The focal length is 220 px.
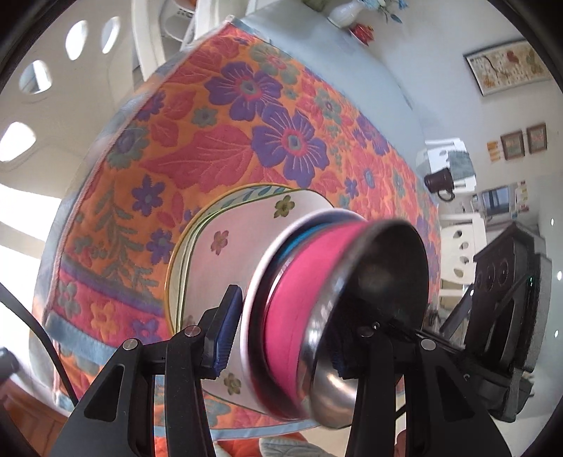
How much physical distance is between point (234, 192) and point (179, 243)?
2.71 inches

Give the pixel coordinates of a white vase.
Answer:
(345, 12)

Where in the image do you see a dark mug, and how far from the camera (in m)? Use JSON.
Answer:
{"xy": [439, 179], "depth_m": 0.516}

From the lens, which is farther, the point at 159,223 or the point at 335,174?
the point at 335,174

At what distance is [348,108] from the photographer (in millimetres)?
353

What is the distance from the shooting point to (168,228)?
0.527ft

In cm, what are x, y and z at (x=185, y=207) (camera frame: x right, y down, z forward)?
(-8.0, -2.3, 17.1)

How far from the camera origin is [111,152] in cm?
13.5

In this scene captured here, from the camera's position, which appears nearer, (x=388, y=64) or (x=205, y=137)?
(x=205, y=137)

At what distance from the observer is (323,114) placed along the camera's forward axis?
0.975 feet

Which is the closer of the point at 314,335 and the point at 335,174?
the point at 314,335

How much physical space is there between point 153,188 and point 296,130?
0.189 metres

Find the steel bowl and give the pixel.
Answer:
(380, 281)

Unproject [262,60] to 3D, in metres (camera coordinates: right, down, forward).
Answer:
(-0.026, -0.263, 0.248)

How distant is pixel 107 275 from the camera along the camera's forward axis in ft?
0.411

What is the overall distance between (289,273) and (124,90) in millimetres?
346

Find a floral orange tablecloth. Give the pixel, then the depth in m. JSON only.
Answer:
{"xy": [218, 133], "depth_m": 0.196}

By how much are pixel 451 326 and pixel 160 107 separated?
66.0 centimetres

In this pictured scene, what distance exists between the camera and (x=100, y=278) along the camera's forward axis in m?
0.121

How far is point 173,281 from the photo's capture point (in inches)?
6.08

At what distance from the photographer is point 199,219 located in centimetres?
17.5
